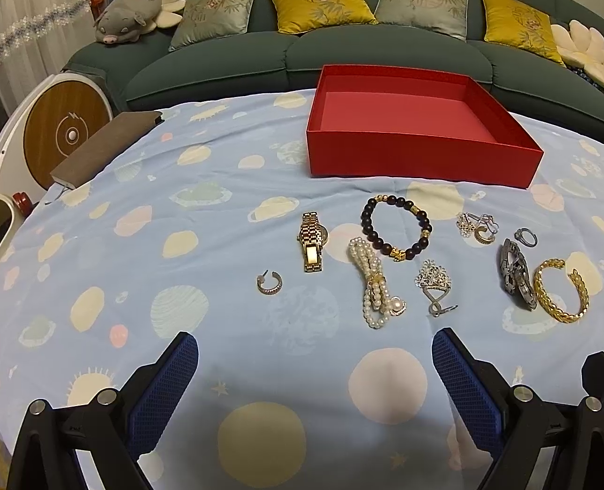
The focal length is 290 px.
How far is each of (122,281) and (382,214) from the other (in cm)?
23.1

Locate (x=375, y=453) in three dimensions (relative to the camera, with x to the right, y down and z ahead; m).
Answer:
(0.038, 0.111, 0.122)

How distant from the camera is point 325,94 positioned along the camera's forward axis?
1.353 feet

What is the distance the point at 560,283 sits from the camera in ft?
0.549

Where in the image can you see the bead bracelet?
(396, 233)

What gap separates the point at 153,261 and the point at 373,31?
1082 mm

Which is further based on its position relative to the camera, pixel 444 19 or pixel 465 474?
pixel 444 19

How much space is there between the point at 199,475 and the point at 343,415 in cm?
9.3

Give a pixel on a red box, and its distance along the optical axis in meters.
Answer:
[419,159], 0.242 meters

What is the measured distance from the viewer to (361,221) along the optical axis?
234mm

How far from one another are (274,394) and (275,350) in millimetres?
28

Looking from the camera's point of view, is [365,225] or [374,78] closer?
[365,225]

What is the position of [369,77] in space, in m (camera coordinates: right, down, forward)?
(0.101, -0.263, 0.391)

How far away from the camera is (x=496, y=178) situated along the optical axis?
239 millimetres

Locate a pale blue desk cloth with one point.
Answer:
(231, 229)

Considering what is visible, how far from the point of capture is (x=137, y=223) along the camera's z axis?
0.867 ft

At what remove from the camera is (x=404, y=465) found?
11.5 centimetres

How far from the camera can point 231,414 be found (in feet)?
0.476

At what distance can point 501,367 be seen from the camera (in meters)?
0.139

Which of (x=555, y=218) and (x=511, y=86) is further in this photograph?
(x=511, y=86)
